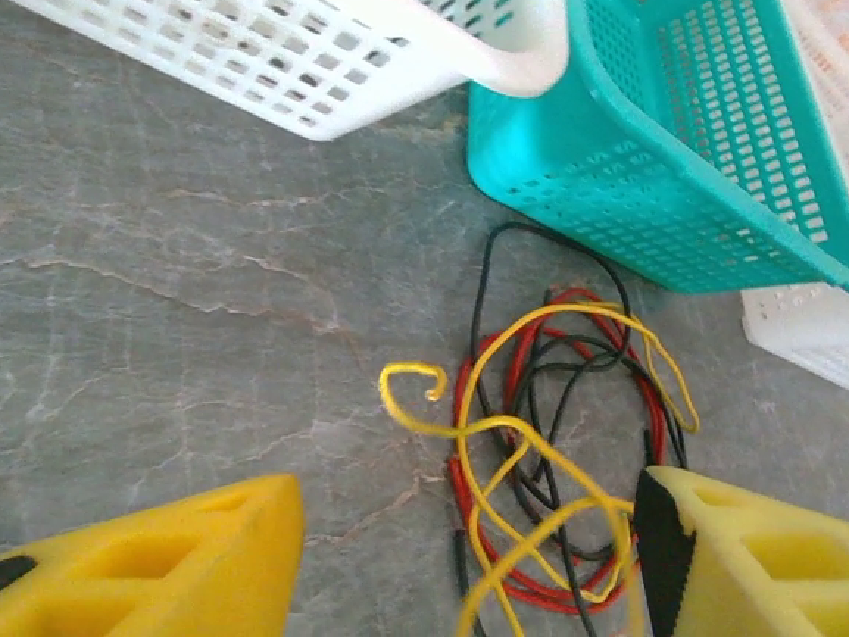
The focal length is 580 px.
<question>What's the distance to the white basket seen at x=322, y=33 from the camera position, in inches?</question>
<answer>6.5 inches.</answer>
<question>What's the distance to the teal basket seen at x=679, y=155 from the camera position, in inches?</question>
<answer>8.5 inches.</answer>
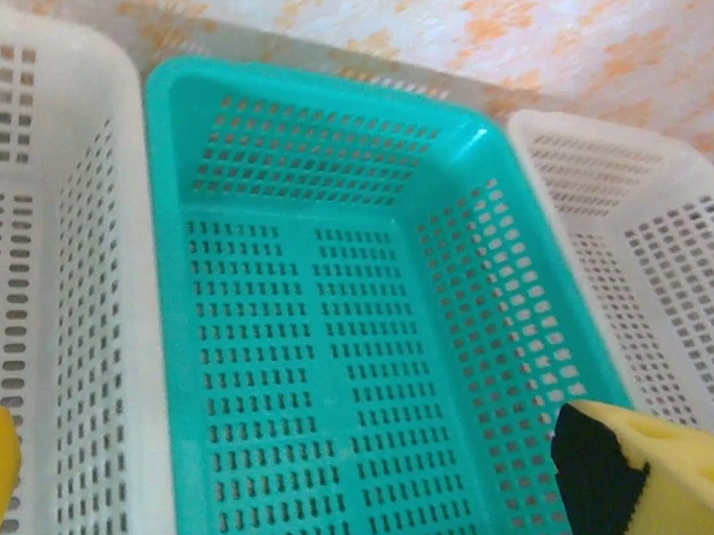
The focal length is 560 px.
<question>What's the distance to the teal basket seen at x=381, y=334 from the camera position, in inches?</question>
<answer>15.6 inches.</answer>
